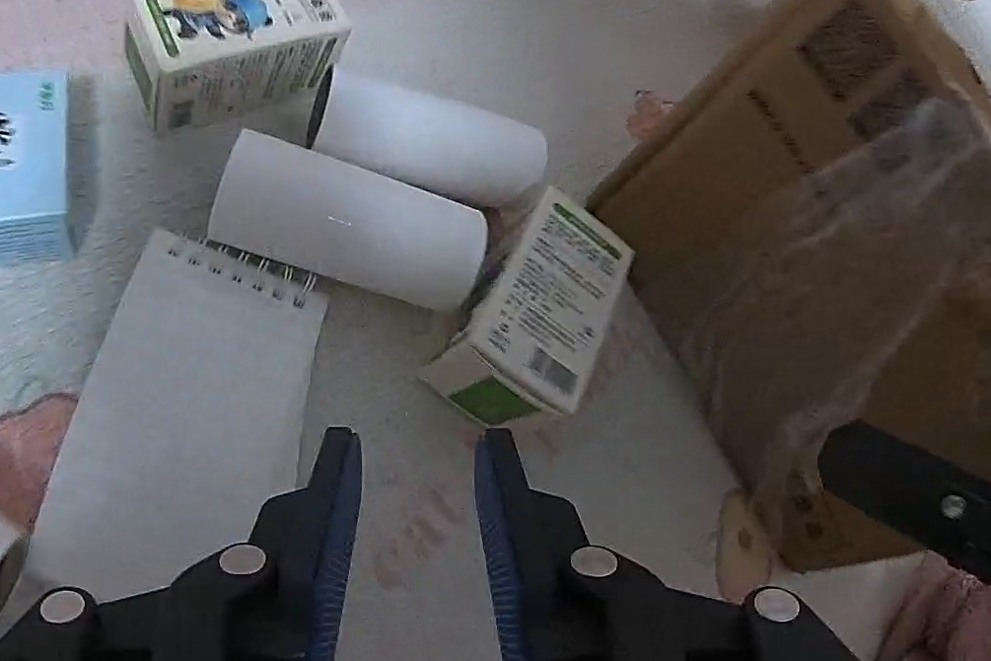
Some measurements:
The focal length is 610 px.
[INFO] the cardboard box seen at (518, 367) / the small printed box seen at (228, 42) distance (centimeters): 15.9
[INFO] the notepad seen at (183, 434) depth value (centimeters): 18.1
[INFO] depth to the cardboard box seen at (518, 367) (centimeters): 20.2
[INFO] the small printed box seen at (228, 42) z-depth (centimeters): 20.6
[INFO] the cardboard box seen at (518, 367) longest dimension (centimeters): 9.4
